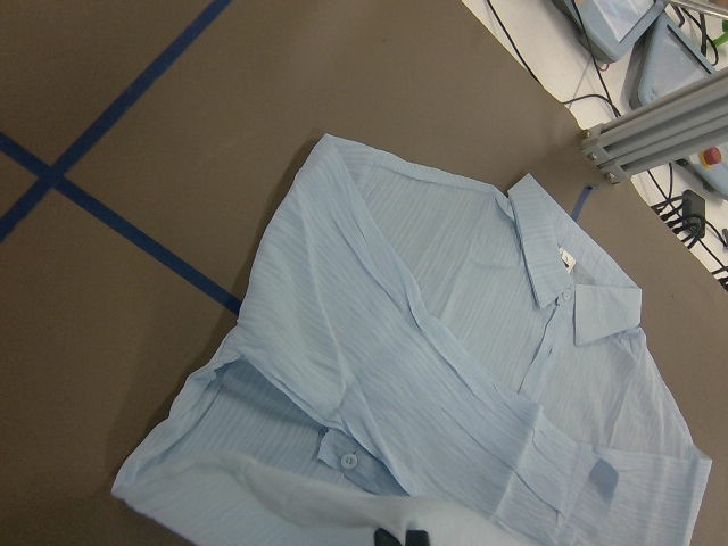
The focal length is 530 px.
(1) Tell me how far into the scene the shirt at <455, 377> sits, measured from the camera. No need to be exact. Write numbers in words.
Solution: Forty-six centimetres.
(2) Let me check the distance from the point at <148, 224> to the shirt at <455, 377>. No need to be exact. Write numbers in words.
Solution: Twenty-eight centimetres.
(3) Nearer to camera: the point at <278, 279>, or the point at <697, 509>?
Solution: The point at <278, 279>.
